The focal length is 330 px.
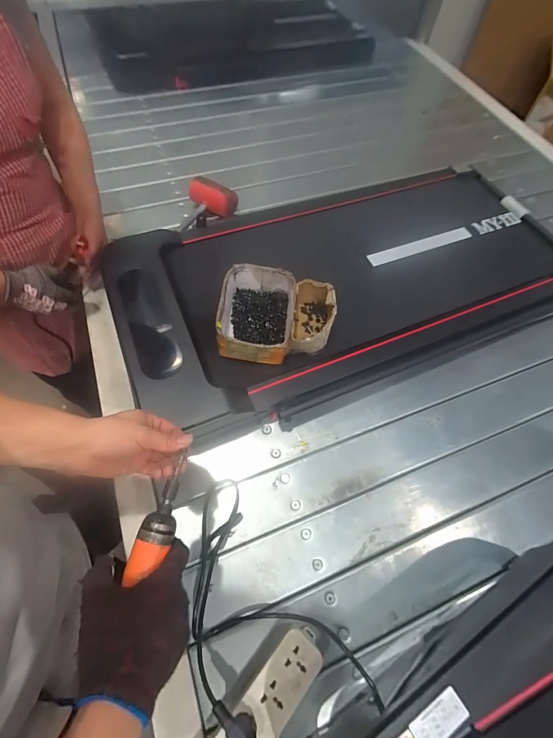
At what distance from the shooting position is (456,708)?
342 millimetres

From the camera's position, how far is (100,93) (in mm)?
1294

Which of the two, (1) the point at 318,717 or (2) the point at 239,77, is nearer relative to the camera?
(1) the point at 318,717

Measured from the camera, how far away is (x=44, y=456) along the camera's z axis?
0.353m

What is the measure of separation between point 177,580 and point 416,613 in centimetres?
42.0

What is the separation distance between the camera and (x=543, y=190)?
1.139 metres

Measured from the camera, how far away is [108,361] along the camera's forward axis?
2.311 ft

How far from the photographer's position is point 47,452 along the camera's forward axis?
35.4cm

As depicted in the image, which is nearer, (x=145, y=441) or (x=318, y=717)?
(x=145, y=441)

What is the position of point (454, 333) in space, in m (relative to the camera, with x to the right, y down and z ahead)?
(0.385, -0.076, 0.706)

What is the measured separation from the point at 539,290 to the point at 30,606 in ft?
3.530

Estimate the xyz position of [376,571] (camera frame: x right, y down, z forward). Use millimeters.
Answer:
(171, 345, 560)

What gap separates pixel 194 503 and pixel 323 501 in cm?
23.7

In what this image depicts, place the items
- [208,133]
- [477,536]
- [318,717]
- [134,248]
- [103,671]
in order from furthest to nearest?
[208,133], [134,248], [477,536], [318,717], [103,671]

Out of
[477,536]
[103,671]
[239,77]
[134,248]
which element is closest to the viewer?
[103,671]

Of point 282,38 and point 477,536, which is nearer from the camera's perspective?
point 477,536

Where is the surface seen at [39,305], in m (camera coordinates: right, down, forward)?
(-0.477, -0.128, 0.658)

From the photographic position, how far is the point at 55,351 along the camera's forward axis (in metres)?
0.893

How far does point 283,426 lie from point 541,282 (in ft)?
2.431

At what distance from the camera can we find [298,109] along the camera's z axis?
138.8cm

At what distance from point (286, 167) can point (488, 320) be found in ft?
2.795

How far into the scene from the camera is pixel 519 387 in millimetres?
754

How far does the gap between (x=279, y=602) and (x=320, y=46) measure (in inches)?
88.16
